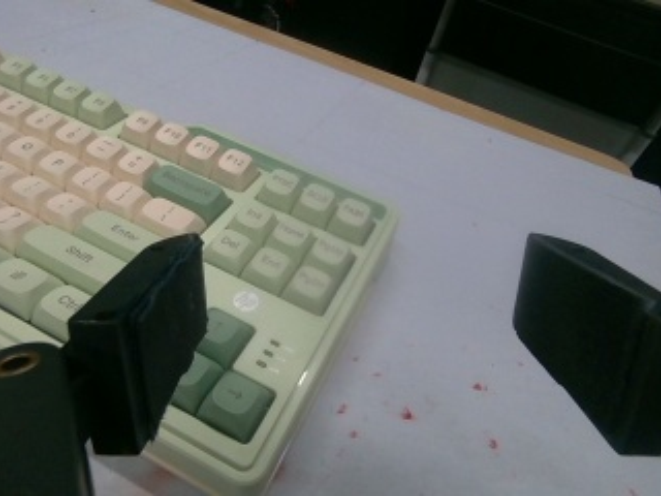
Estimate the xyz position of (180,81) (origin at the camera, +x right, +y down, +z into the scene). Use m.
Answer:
(-0.120, -0.134, 0.358)

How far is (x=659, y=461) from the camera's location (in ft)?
0.643

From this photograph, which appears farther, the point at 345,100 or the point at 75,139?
the point at 345,100

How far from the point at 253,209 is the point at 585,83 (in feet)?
5.234

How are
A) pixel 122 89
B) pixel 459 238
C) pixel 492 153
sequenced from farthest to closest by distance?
1. pixel 492 153
2. pixel 122 89
3. pixel 459 238

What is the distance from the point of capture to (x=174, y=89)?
1.132 ft

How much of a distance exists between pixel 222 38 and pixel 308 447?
405 millimetres

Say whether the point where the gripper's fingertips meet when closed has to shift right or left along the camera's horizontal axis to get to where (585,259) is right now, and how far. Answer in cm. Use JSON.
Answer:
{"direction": "right", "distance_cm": 3.9}

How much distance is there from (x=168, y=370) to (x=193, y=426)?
7.5 cm

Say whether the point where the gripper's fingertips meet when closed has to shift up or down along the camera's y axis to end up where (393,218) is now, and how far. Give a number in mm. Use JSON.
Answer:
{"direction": "up", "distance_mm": 22}

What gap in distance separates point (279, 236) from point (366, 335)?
6.2cm

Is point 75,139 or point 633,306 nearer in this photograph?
point 633,306

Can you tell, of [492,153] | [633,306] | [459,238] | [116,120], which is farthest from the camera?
[492,153]

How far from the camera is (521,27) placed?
1.434 metres

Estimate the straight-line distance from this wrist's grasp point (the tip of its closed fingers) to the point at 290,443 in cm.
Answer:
7.7

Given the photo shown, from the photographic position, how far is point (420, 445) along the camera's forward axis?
17.7cm

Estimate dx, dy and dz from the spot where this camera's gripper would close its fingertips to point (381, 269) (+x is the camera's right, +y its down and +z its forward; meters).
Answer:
(0.020, 0.005, 0.134)

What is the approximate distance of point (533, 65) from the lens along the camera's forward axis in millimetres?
1481

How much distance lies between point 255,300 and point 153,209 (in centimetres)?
6.2

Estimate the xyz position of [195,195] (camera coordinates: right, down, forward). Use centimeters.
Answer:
(-6.2, -2.4, 20.4)

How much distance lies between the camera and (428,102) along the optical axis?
46.5 cm

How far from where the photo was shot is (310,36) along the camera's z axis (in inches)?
71.53

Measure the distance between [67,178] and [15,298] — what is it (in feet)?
0.228

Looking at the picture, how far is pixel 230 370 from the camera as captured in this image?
155 mm

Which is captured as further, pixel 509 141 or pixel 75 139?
pixel 509 141

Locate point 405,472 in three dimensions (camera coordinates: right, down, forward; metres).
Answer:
(0.028, 0.084, 0.168)

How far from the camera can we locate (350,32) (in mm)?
1725
